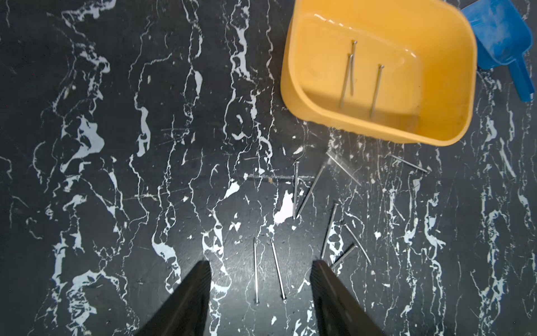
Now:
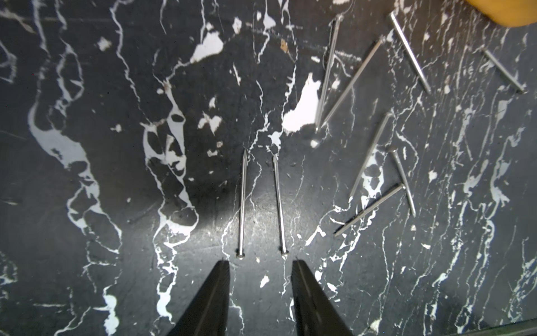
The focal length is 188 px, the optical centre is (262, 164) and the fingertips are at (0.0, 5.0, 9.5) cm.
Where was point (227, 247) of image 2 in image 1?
[248, 298]
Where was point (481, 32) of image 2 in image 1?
[386, 146]
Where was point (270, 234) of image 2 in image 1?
[274, 287]
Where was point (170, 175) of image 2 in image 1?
[215, 258]
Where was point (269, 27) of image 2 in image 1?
[261, 173]
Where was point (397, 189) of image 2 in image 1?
[353, 248]
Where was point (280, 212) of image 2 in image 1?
[278, 272]
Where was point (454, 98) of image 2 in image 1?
[379, 185]
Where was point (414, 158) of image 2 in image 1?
[361, 226]
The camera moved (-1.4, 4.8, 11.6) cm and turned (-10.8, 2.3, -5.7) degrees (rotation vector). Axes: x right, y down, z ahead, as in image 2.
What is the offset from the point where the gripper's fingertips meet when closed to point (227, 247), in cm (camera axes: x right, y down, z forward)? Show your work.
Match in image 1: (248, 298)
Lens distortion: small
Corrected for the turn = (248, 298) rotated by (10.8, -2.3, 5.7) degrees = (232, 249)
Shift in x = 232 - 227 = 5 px, too small to triangulate
Estimated depth ≈ 14.0 cm
Right of the camera ≈ -2.6 cm
Down from the camera ≈ 5.8 cm
From the fingertips = (right, down, depth) - fingertips = (-2.6, 5.8, 14.0) - (0.0, 5.0, 9.5) = (-2.6, 0.8, 4.5) cm
Between the fingers? no
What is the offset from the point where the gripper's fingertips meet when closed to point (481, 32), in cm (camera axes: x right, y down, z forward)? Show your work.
Match in image 1: (386, 146)
Lens distortion: small
Corrected for the turn = (386, 146) rotated by (10.8, -2.3, 5.7) degrees = (382, 122)
Shift in x = 382 - 481 = -99 px
Pixels from centre = 382 - 262 = 120 px
Depth = (focal length · move right - pixels from centre · move ahead) / shift = (188 · (-1.4) - 120 · 11.6) / (-99) = (-263.2 - 1392) / (-99) = -1655.2 / (-99) = 16.7 cm
Right of the camera ≈ 19.5 cm
Down from the camera ≈ -11.0 cm
From the fingertips = (right, down, depth) - fingertips = (19.5, -11.0, 16.7) - (0.0, 5.0, 9.5) = (19.5, -16.0, 7.2) cm
Between the fingers? no
